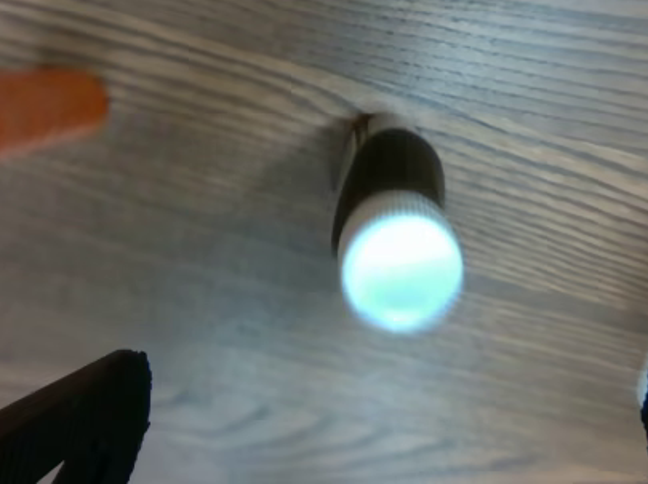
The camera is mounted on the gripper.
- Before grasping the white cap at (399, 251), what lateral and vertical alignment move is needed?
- Right: 0.1 inches; up: 0.3 inches
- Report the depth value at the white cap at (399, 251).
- 4.7 inches
